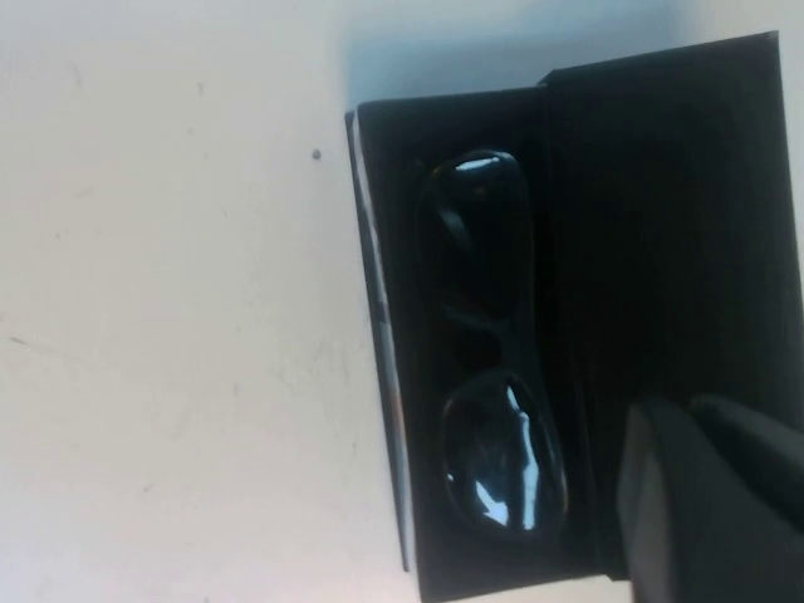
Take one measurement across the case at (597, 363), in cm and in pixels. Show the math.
True size ≈ 16.9 cm
Edges: (560, 69), (625, 577)
Size in pixels = √((625 − 560)² + (577 − 69)²) = 512 px
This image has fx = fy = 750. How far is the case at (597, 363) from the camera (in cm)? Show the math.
Distance = focal length × true size ÷ size in pixels = 750 × 16.9 ÷ 512 = 24.8 cm
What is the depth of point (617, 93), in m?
0.240
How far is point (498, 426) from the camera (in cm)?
25.1
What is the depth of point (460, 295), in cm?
25.0
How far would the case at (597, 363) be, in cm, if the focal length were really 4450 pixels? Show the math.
Distance = focal length × true size ÷ size in pixels = 4450 × 16.9 ÷ 512 = 146.9 cm
